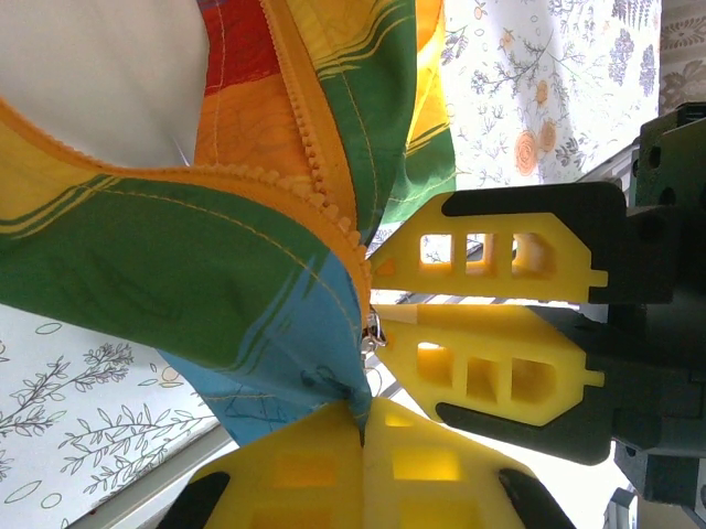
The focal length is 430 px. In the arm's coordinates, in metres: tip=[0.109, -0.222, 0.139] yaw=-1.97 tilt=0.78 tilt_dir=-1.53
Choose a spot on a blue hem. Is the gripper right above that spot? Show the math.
Blue hem: pixel (290, 377)
Spot straight below the gripper: (170, 315)
Gap right in the image ~ -0.017 m (as if seen from straight overhead; perspective puts the point's pixel right of the landing spot)
Gap up in the image ~ 0.014 m (as if seen from straight overhead; perspective puts the point's pixel below the landing spot)
Image right, in the arm's axes = (cos(yaw), sin(yaw)) = (cos(-1.97), sin(-1.97)) = (-0.389, -0.921)
Image up, in the arm's axes = (-sin(yaw), cos(yaw)) = (0.921, -0.389)
Move = gap right * image right + gap up * image up = -0.017 * (-0.389, -0.921) + 0.014 * (0.921, -0.389) = (0.020, 0.010) m
Target = tip + move = (0.109, -0.222) + (0.020, 0.010) = (0.129, -0.212) m
Length of the move = sqrt(0.020**2 + 0.010**2) = 0.022 m
Lined up (within 0.02 m)? 0.022 >= 0.02, so no
